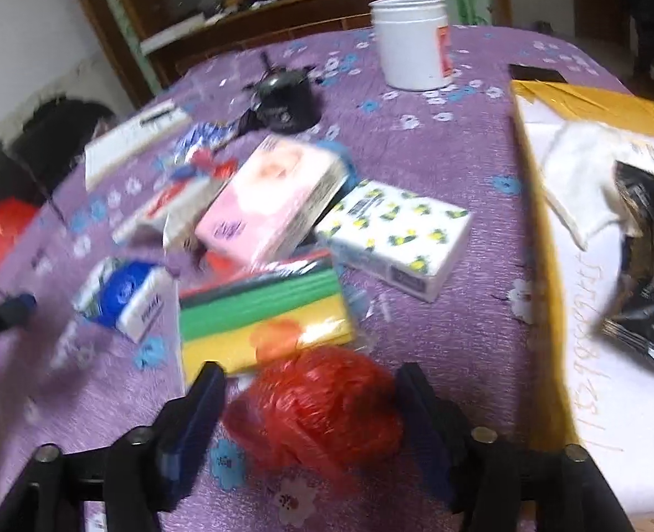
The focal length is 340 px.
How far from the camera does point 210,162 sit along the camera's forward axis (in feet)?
0.749

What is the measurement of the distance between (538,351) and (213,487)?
0.158 meters

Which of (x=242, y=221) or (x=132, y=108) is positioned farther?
(x=132, y=108)

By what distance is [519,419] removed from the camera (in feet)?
0.382

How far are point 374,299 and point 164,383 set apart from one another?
123mm

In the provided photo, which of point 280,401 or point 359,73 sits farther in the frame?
point 359,73

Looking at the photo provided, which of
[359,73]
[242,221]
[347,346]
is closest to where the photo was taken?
[347,346]

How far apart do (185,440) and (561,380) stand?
0.367 ft

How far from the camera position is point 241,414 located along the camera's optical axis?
0.362 ft

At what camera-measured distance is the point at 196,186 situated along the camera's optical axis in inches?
7.83

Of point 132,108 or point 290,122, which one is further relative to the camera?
point 132,108

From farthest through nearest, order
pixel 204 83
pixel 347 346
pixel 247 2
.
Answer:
pixel 247 2 → pixel 204 83 → pixel 347 346

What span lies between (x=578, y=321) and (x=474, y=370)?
62mm

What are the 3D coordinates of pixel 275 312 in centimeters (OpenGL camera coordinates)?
(-2.1, -1.9, -14.1)

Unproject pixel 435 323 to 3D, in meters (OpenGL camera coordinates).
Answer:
(0.052, -0.027, -0.157)

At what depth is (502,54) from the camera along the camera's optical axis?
393 millimetres

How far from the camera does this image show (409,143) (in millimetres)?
262

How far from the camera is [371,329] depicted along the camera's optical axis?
0.533 feet

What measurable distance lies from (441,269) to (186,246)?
0.472 feet

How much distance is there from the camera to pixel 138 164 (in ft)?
1.270

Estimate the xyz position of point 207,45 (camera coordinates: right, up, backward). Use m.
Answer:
(-0.470, 0.909, -1.119)

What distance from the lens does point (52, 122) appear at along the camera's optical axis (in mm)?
975

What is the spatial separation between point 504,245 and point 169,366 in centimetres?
20.2
